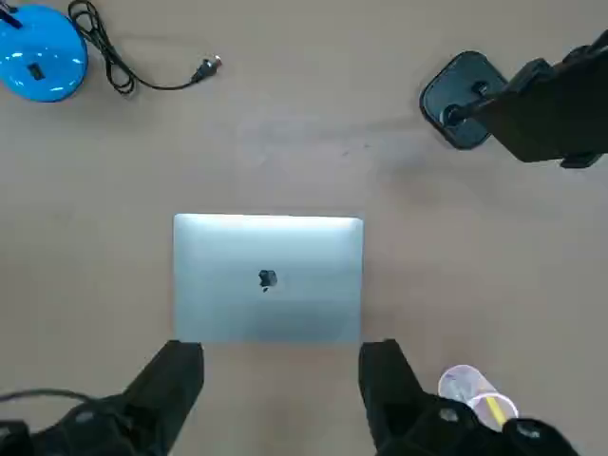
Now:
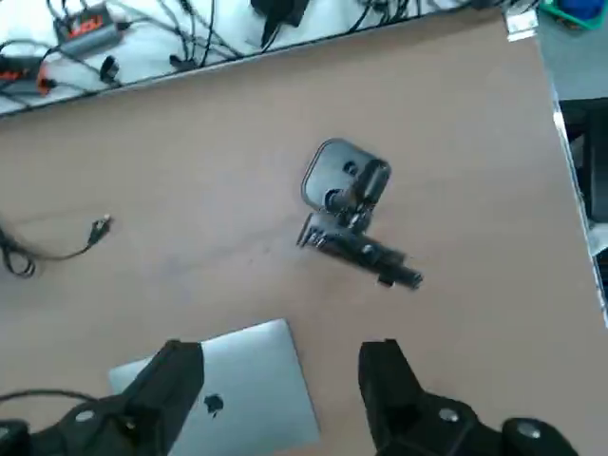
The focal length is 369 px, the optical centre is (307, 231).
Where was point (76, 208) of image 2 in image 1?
[188, 40]
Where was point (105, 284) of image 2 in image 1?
[196, 128]
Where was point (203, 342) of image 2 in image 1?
[276, 218]
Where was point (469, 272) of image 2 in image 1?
[554, 234]
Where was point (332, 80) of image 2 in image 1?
out of view
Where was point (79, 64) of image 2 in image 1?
out of view
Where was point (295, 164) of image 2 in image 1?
[424, 68]
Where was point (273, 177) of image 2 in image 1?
[397, 73]
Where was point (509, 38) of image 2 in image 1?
out of view
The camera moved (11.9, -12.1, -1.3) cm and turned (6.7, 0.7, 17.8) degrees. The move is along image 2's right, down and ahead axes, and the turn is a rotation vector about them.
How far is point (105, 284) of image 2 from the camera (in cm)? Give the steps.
In image 1: (196, 128)
Lens distortion: small
Corrected for the turn = (196, 128) rotated by (-6.7, -0.7, -17.8) degrees = (174, 211)
Parallax in y = 211 - 284 = -73 px
Pixels from centre = 211 - 231 = -20 px
Depth = (focal length * move down - pixels from centre * move ahead) / parallax = (369 * (-12.1) - (-20) * (-1.3)) / (-73) = (-4464.9 - 26) / (-73) = -4490.9 / (-73) = 61.5 cm
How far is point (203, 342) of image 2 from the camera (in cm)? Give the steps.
In image 1: (276, 218)
Lens distortion: small
Corrected for the turn = (276, 218) rotated by (-6.7, -0.7, -17.8) degrees = (276, 271)
Parallax in x = 276 - 203 = 73 px
Pixels from centre = 276 - 307 = -31 px
Depth = (focal length * move right - pixels from centre * move ahead) / parallax = (369 * 11.9 - (-31) * (-1.3)) / 73 = (4391.1 - 40.3) / 73 = 4350.8 / 73 = 59.6 cm
